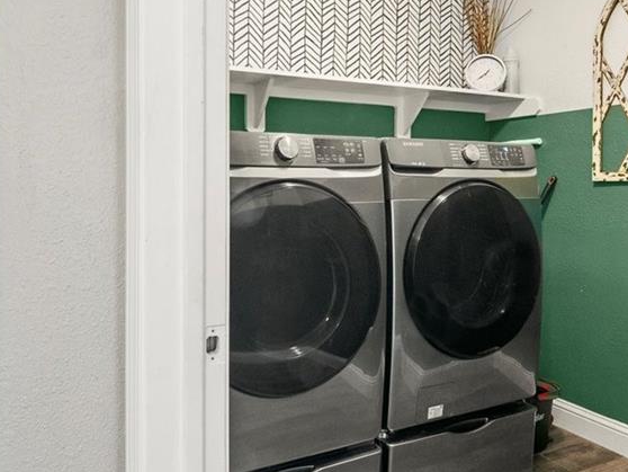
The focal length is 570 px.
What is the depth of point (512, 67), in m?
3.10
